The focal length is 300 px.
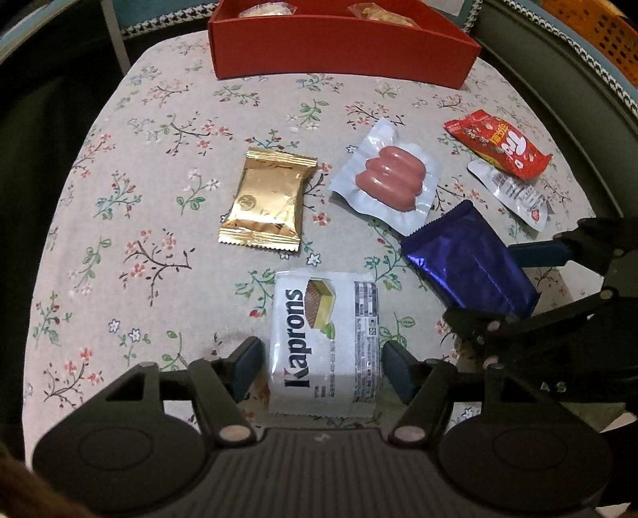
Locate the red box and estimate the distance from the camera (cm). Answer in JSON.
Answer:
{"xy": [339, 59], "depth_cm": 24.2}

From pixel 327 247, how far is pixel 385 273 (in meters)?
0.04

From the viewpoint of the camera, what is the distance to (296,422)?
14.5cm

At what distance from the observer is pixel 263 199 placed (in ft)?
0.60

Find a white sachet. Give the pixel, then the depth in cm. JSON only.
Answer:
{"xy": [514, 191], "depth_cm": 21.2}

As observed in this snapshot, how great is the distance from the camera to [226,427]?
0.06 meters

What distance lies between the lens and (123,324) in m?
0.16

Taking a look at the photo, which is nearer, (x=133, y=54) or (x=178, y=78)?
(x=178, y=78)

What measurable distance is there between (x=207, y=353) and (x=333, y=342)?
73mm

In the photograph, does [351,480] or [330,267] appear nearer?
[351,480]

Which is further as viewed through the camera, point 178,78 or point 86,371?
point 178,78

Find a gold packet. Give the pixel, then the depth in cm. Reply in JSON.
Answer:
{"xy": [265, 199], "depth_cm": 18.2}

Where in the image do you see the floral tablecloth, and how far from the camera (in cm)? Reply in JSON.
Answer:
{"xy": [140, 179], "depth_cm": 19.4}

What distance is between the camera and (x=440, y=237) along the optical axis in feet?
0.60

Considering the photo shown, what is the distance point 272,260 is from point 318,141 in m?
0.11

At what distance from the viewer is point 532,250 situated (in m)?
0.17

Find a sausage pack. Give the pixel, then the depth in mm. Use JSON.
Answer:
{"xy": [388, 179], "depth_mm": 195}

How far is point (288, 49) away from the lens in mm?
224

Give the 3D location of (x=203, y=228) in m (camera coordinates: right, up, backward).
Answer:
(-0.078, 0.032, -0.184)

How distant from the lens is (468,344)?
0.17 metres

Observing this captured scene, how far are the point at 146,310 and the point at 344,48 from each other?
11.28 inches

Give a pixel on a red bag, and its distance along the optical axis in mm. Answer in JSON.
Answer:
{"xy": [499, 143], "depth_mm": 228}

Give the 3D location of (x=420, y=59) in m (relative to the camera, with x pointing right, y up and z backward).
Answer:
(0.106, 0.234, -0.244)
